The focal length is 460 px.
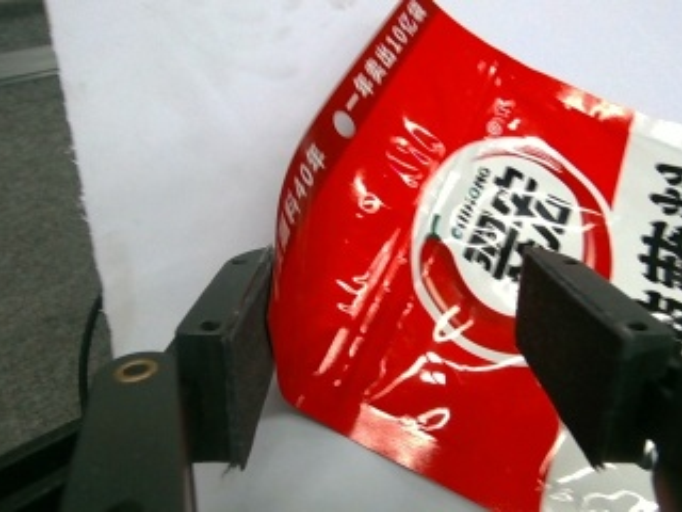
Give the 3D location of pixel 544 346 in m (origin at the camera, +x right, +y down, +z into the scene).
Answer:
(0.039, 0.017, 0.088)

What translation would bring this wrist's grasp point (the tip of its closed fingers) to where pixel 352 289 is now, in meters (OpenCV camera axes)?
(-0.009, 0.003, 0.016)

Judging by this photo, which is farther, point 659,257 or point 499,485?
point 659,257

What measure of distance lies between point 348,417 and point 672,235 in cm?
11.9

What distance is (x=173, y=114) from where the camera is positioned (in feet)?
0.549

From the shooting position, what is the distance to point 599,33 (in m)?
0.213

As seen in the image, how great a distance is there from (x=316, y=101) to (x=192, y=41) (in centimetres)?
5.9

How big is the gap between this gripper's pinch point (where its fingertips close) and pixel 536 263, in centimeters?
3.4

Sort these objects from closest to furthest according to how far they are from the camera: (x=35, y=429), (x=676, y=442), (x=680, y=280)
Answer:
(x=676, y=442), (x=680, y=280), (x=35, y=429)

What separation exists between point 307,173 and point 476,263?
58 millimetres

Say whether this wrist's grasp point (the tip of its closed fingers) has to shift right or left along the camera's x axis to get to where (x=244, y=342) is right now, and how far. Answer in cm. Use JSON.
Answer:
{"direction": "left", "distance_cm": 2.8}

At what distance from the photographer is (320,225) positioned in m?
0.131

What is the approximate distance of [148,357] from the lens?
0.068 meters

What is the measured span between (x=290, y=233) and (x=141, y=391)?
0.229 ft

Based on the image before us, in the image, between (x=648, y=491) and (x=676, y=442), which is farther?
(x=648, y=491)

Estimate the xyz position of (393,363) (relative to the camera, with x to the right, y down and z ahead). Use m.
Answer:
(0.014, 0.028, 0.122)

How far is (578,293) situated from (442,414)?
0.177ft

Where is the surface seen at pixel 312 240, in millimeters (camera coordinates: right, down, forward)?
(-8, -4, 129)

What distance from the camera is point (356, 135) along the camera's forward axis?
0.145 meters

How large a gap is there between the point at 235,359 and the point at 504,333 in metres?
0.086

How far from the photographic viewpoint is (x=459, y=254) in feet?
0.466

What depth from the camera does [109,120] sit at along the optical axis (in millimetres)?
164

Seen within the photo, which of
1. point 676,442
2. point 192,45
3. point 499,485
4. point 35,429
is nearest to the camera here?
point 676,442

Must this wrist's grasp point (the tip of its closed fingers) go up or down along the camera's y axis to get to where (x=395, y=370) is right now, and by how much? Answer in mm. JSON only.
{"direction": "down", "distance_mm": 24}

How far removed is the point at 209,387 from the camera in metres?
0.070

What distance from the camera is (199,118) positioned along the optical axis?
0.167 meters

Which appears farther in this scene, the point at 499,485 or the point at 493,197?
the point at 493,197
